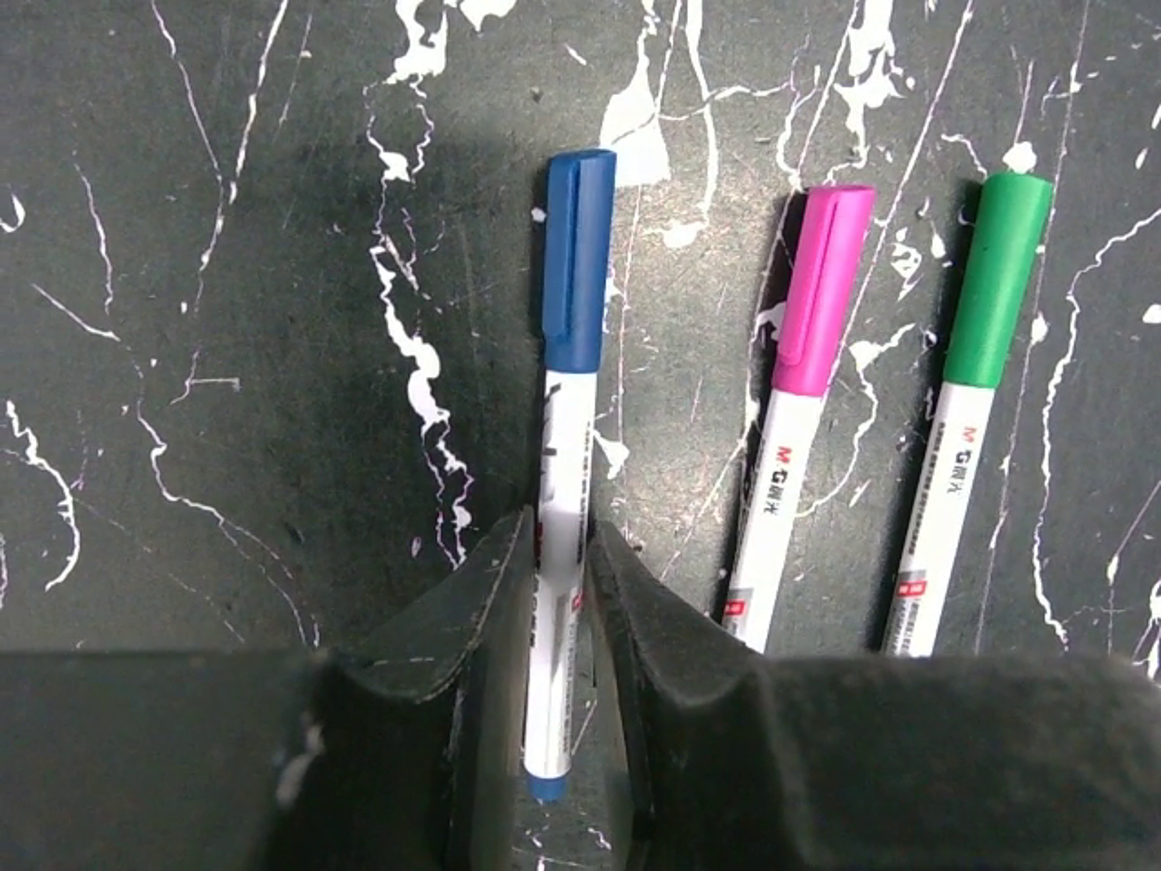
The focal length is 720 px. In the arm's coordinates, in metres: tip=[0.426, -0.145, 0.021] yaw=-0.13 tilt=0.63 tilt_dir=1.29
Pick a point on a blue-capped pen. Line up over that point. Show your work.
Blue-capped pen: at (583, 173)
Going straight down, the gripper lands at: (559, 530)
Offset right in the image ≈ 0.004 m
Offset up in the image ≈ 0.069 m
Image right, in the arm's axes = (cos(yaw), sin(yaw)) = (cos(-0.13), sin(-0.13)) = (0.992, -0.130)
Image up, in the arm's axes = (-sin(yaw), cos(yaw)) = (0.130, 0.992)
Move = offset right × image right + offset up × image up = 0.004 × (0.992, -0.130) + 0.069 × (0.130, 0.992) = (0.013, 0.068) m
New position = tip + move = (0.426, -0.145) + (0.013, 0.068) = (0.439, -0.077) m
Length of the move = √(0.013² + 0.068²) = 0.069 m
Lined up before the move (within 0.02 m)? 0.069 ≥ 0.02, so no
